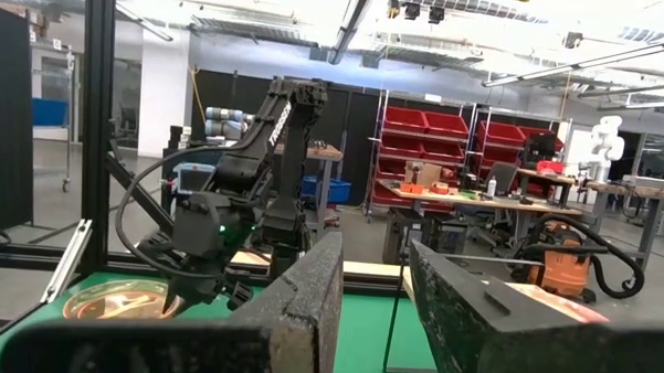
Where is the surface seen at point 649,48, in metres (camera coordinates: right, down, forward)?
(3.328, -1.456, 3.655)

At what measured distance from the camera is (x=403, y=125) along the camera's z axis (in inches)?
151.50

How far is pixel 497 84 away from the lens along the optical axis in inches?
193.17

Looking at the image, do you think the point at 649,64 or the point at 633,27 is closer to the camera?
the point at 633,27

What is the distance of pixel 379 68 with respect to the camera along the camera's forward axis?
5.027 metres

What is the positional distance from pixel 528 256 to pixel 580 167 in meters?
0.933

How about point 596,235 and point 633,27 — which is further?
point 633,27

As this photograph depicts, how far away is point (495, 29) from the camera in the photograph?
169.21 inches

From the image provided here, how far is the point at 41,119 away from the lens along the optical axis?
3.401m

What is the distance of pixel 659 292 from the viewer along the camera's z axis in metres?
3.240

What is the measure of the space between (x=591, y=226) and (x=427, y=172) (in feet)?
4.903

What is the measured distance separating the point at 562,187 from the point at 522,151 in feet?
1.973

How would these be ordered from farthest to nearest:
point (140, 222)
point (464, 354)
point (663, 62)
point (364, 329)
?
point (663, 62), point (140, 222), point (364, 329), point (464, 354)

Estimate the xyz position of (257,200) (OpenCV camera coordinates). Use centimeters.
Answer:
(-10.2, 1.9, 49.7)

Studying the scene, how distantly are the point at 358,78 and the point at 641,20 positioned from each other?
3.122 meters

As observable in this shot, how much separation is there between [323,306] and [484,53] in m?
5.359

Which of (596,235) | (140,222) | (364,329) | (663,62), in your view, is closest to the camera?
(364,329)

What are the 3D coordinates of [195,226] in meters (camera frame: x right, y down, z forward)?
(-0.165, 0.048, 0.431)

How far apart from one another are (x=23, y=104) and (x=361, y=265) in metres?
3.218

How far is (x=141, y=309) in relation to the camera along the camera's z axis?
1.860 ft

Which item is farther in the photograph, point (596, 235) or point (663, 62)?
point (663, 62)

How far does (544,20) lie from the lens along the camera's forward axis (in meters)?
3.553

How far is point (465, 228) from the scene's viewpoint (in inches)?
120.26
